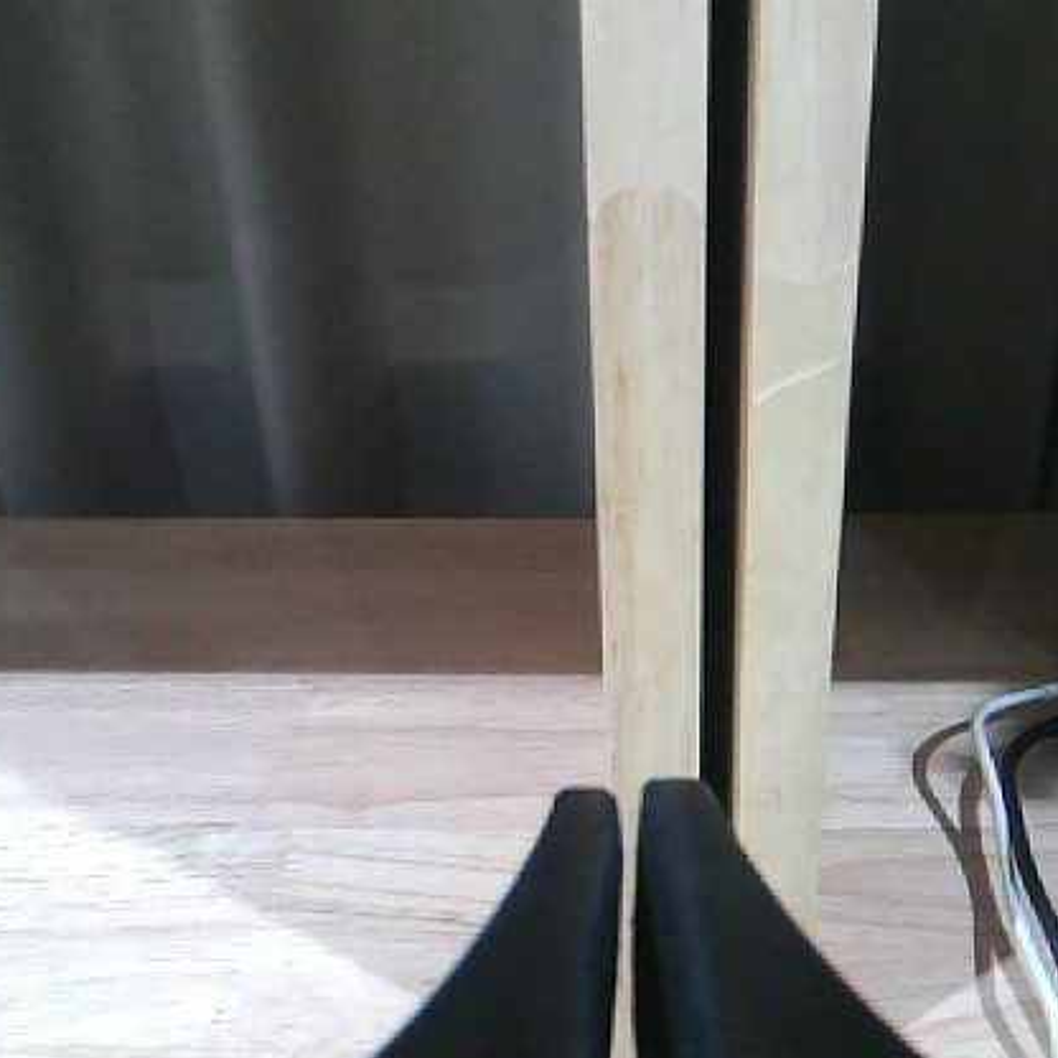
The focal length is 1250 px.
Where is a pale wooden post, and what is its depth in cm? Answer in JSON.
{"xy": [815, 44], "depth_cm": 18.1}
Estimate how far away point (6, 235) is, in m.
0.57
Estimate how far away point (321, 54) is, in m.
0.54
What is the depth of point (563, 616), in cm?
47.1
